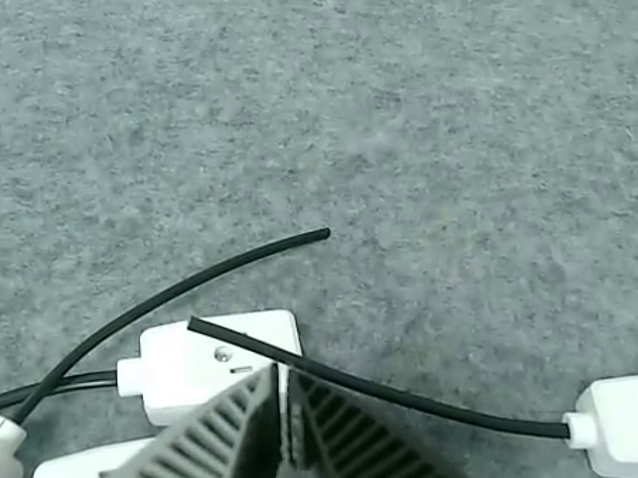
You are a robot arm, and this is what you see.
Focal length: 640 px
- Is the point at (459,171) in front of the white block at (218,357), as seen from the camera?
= no
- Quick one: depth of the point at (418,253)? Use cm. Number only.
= 23.3
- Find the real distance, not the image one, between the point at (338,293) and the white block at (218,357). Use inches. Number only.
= 2.1
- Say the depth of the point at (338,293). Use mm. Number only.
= 225
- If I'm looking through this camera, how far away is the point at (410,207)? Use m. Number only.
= 0.244
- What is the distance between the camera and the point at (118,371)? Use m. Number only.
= 0.196
